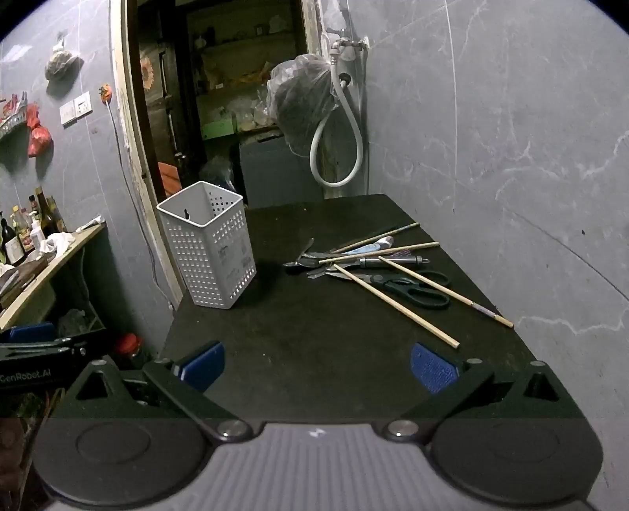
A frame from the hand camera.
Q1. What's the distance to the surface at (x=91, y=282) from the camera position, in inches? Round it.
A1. About 43 inches.

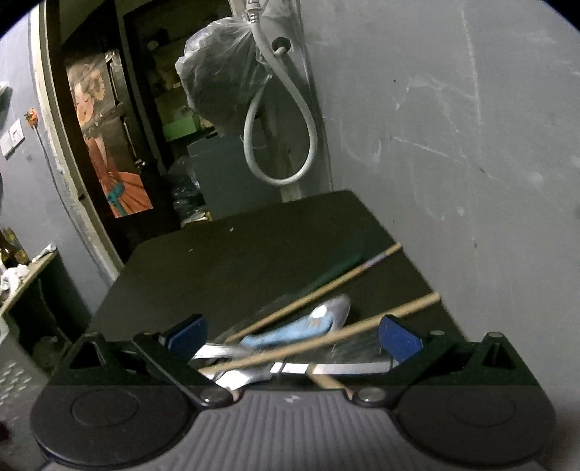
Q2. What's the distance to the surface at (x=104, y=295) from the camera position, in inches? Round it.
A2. About 36 inches.

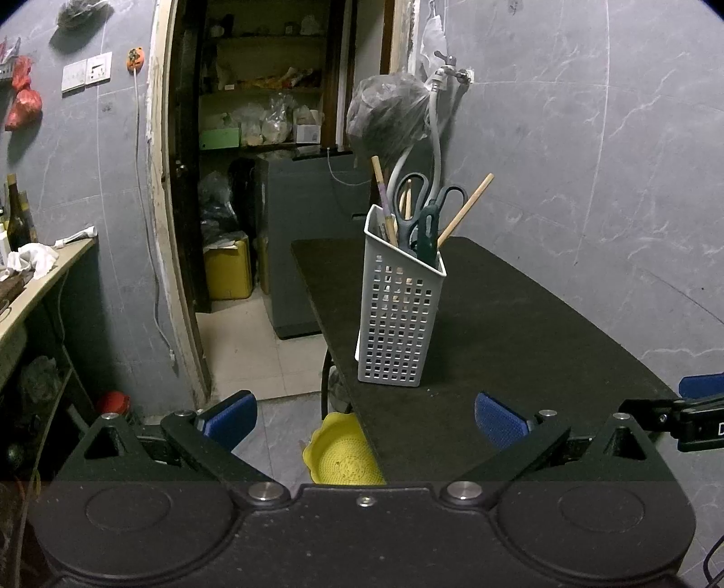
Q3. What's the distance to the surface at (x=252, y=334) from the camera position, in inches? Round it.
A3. About 66 inches.

